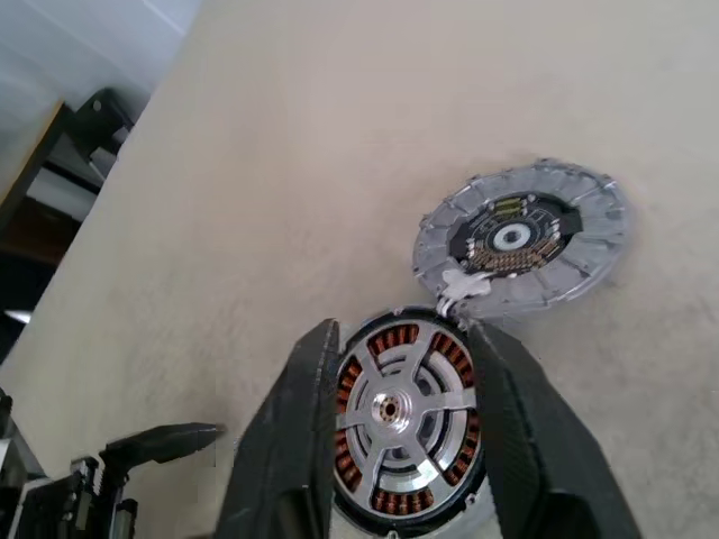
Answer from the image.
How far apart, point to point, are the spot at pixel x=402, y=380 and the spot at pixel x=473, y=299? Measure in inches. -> 1.8 in
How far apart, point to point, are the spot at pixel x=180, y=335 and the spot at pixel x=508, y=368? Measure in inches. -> 13.2 in
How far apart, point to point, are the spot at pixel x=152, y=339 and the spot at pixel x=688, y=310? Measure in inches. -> 15.2 in
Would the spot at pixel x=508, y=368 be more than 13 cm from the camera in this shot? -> no
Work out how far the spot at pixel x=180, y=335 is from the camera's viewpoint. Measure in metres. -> 0.366 m
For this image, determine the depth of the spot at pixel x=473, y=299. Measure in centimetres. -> 18.6 cm
